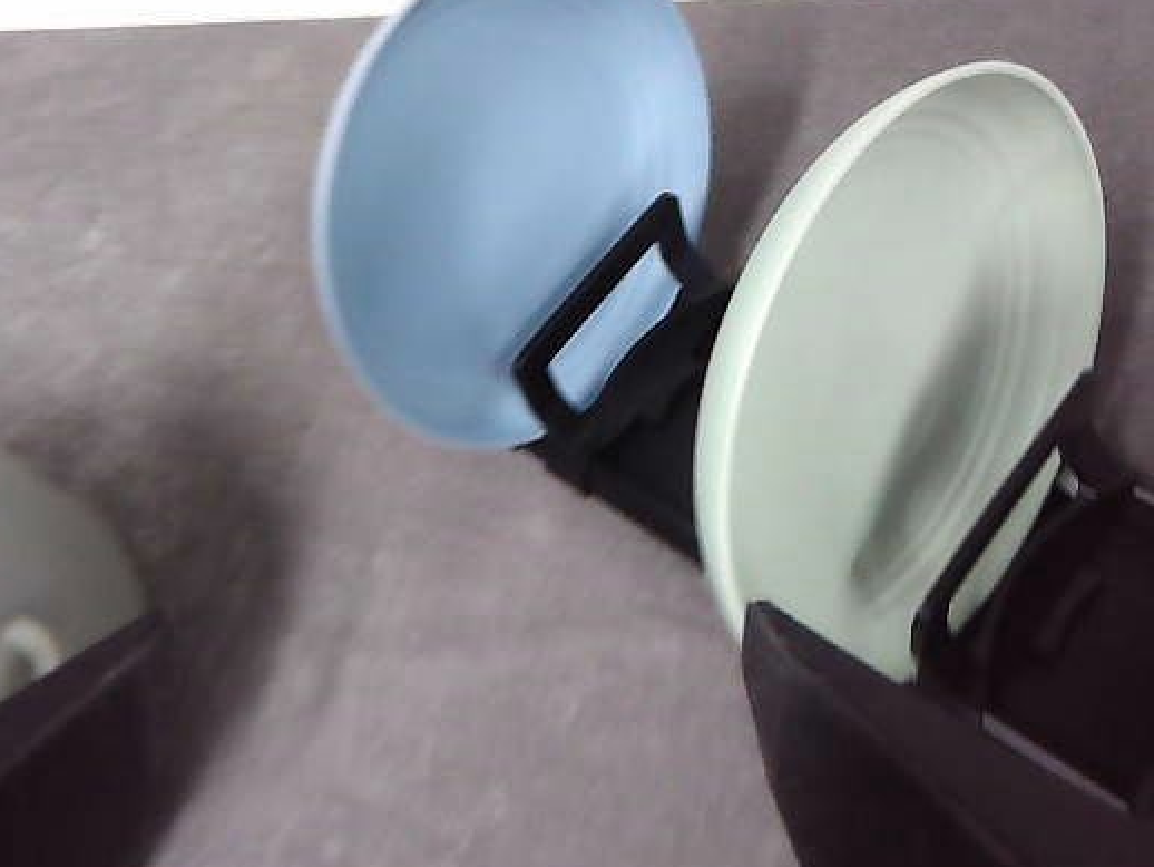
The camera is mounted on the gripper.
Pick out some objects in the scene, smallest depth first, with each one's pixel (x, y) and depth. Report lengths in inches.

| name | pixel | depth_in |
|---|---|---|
| light green plate | [918, 304] | 13.5 |
| black plate stand | [631, 449] | 17.4 |

